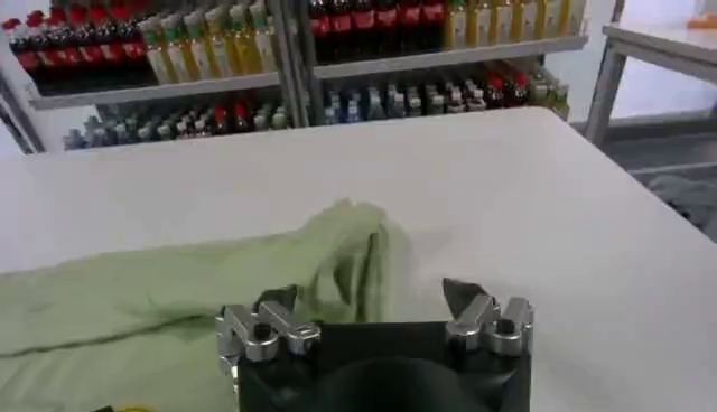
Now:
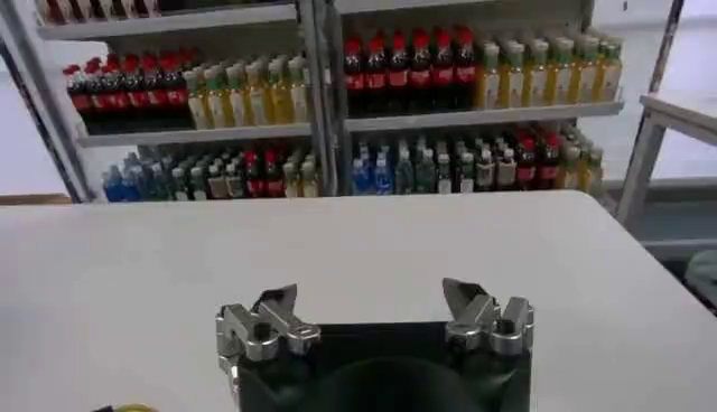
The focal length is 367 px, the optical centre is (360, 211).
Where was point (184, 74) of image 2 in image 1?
[139, 25]
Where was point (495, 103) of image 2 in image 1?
[463, 42]
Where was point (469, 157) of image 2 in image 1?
[440, 99]
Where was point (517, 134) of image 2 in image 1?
[486, 76]
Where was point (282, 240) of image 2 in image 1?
[257, 167]
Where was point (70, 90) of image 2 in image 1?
[13, 47]
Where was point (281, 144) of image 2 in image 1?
[250, 98]
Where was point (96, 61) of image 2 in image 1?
[38, 13]
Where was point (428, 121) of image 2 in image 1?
[398, 64]
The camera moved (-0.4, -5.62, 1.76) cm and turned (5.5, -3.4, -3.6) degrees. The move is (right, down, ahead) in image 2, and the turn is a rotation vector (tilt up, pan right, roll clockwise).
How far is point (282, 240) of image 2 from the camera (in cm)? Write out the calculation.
Same point in image 1: (257, 167)
Lens distortion: small
Without the rotation = (257, 167) rotated by (-5.5, 3.4, 3.6) degrees = (283, 197)
Disparity in y = 197 − 240 = -43 px
Pixels from centre = 197 − 211 = -14 px
Depth = (focal length × move down − pixels from centre × move ahead) / disparity = (367 × (-5.62) − (-14) × 1.76) / (-43) = (-2062.54 − (-24.64)) / (-43) = -2037.9 / (-43) = 47.4 cm
